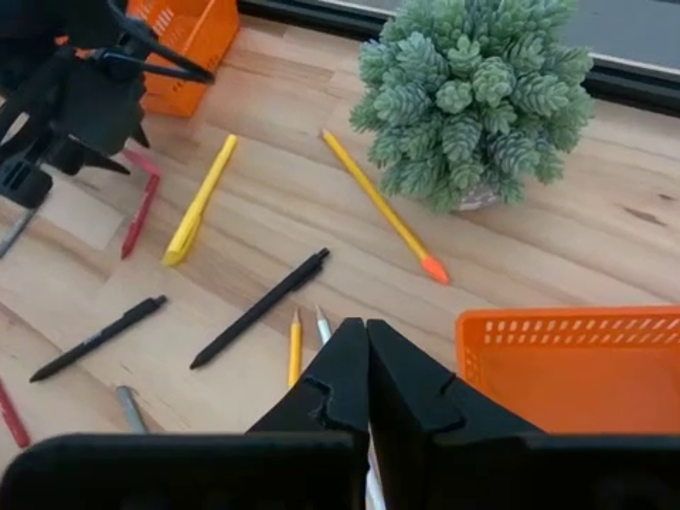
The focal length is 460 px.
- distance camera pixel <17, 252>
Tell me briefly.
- Its depth is about 18.2 in.
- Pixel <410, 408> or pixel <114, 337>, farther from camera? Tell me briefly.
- pixel <114, 337>
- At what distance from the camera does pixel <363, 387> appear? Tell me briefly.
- It's about 2.8 in away.
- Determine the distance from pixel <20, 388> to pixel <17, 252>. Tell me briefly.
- Approximately 5.7 in.
